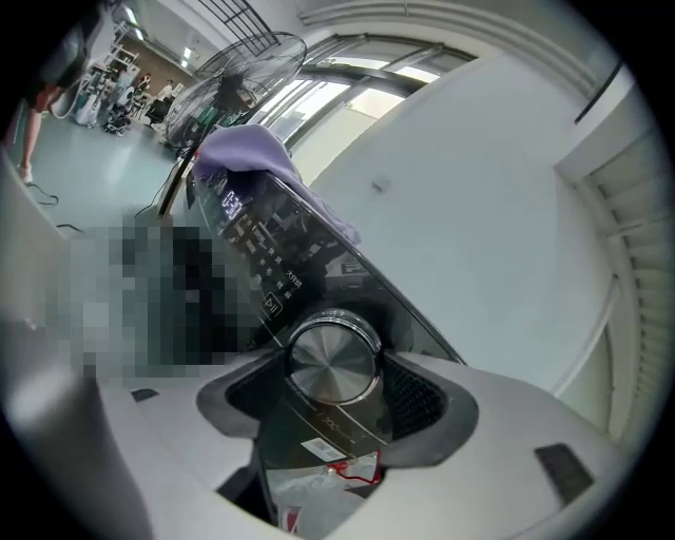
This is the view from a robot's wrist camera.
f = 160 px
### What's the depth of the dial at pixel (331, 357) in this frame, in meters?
approximately 0.085m

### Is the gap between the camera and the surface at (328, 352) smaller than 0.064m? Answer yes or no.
no

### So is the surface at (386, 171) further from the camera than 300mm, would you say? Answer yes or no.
yes

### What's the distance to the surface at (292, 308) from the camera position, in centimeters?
approximately 12.0cm

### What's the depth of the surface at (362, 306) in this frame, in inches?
approximately 4.0in

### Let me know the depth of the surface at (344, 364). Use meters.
approximately 0.083m

